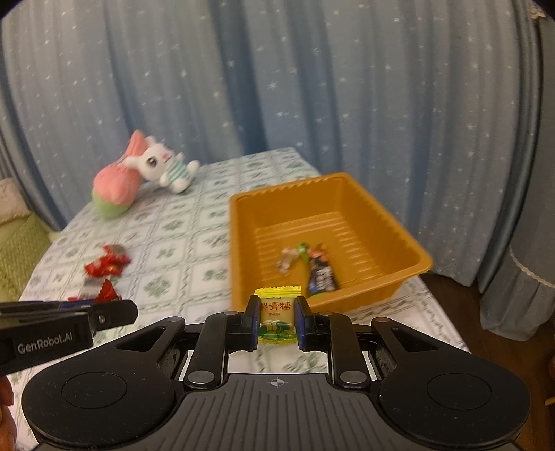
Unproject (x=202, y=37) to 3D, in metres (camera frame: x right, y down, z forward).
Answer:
(-0.225, -0.620, 0.596)

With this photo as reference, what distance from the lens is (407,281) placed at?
315 mm

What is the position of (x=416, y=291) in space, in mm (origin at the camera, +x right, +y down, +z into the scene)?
(183, 67, 300)

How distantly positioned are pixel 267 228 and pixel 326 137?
587mm

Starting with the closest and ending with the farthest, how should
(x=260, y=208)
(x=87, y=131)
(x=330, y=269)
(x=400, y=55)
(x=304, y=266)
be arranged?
(x=330, y=269), (x=304, y=266), (x=260, y=208), (x=400, y=55), (x=87, y=131)

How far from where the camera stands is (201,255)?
1.446 ft

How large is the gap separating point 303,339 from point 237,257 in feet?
0.75

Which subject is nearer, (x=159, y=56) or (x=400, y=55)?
(x=400, y=55)

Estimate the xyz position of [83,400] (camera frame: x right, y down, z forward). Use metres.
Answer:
(-0.044, 0.037, 0.039)

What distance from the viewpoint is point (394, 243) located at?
30.8 cm

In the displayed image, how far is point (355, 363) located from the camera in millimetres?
63

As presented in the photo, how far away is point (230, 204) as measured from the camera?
0.43 metres

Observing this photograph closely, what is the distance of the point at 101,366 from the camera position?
0.172ft

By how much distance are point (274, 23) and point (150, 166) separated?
591mm

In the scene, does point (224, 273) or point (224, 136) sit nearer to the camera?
point (224, 273)

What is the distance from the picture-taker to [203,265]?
1.367ft

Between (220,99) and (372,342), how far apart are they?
2.730ft

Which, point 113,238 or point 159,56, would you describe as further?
point 159,56

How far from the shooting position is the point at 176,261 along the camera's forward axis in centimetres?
43.6

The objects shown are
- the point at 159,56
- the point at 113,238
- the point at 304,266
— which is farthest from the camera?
the point at 159,56

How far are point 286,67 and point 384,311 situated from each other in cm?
77.6

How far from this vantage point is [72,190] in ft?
3.50

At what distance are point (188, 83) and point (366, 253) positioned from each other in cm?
83.0
